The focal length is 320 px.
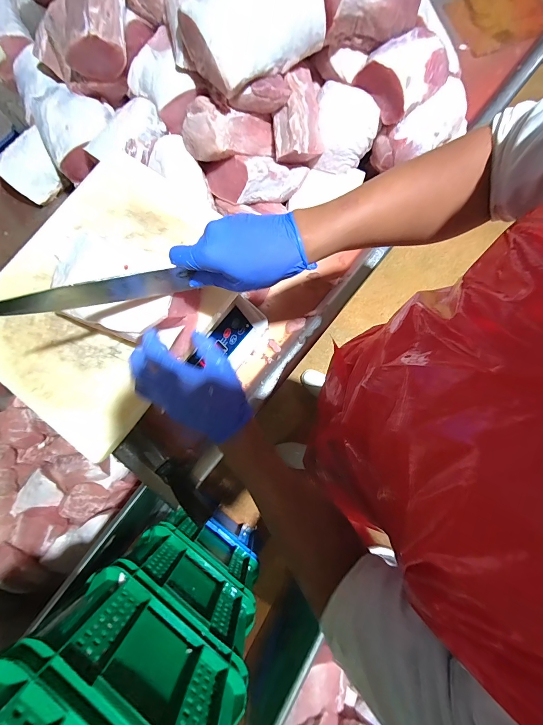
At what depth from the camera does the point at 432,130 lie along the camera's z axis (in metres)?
0.595

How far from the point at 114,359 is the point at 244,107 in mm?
468

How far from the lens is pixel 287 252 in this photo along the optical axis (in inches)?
12.07

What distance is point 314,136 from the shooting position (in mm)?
572

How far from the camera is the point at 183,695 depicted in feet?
1.612

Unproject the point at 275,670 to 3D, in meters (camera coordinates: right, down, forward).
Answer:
(0.013, 1.061, 1.094)

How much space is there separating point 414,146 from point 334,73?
20.0cm

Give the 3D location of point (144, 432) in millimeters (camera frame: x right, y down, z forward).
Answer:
(-223, 124, 559)

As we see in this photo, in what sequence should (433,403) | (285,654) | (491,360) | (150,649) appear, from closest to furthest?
(491,360) → (433,403) → (150,649) → (285,654)

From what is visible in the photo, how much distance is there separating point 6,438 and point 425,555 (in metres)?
1.242

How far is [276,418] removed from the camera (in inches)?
55.72

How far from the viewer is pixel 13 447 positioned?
1.007 m

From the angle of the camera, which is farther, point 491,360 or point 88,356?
point 88,356

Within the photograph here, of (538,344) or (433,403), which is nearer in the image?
(538,344)

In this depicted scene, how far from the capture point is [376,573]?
0.298m

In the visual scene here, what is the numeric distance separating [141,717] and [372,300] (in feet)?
4.952

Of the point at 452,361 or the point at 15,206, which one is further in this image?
the point at 15,206

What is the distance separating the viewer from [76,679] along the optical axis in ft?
1.294

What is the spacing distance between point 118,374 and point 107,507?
754mm

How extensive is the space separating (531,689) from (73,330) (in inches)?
20.90

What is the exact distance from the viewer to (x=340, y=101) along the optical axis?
0.576 m

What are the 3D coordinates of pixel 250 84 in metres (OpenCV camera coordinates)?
(-0.034, -0.447, 0.511)

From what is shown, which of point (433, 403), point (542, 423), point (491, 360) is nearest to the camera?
point (542, 423)
